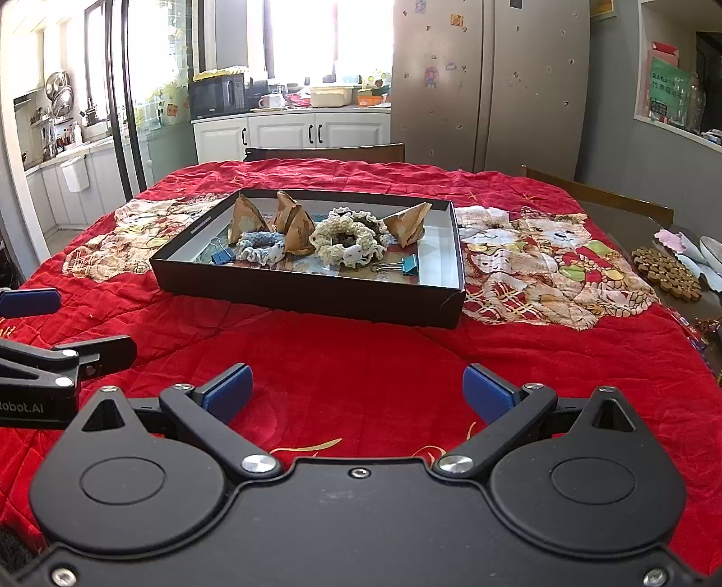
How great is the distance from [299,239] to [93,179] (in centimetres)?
287.3

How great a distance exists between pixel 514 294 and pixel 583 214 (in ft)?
1.056

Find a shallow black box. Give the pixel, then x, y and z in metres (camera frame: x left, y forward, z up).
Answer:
(312, 294), at (0.041, 0.293, -0.009)

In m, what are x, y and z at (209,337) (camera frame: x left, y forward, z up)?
(0.134, 0.280, -0.048)

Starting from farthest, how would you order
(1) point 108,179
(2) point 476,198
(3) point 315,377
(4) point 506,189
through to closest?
(1) point 108,179 → (4) point 506,189 → (2) point 476,198 → (3) point 315,377

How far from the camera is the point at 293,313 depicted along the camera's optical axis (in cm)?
30.6

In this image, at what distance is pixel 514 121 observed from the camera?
1259 mm

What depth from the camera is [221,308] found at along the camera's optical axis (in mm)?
311

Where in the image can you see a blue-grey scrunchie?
(262, 244)

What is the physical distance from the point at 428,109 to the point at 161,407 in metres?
1.529

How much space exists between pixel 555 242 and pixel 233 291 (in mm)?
424

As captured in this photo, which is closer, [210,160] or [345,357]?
[345,357]

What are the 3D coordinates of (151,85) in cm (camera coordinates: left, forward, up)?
(134.7, 159.9, 129.6)

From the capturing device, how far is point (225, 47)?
1.909 meters

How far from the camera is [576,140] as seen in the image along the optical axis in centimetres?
122.0

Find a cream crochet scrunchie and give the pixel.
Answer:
(348, 239)

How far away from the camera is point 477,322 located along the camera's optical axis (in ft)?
0.954

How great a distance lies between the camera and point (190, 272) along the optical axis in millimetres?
310

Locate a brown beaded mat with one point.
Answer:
(666, 273)

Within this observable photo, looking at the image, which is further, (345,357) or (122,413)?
(345,357)

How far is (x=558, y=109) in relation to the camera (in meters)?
1.168
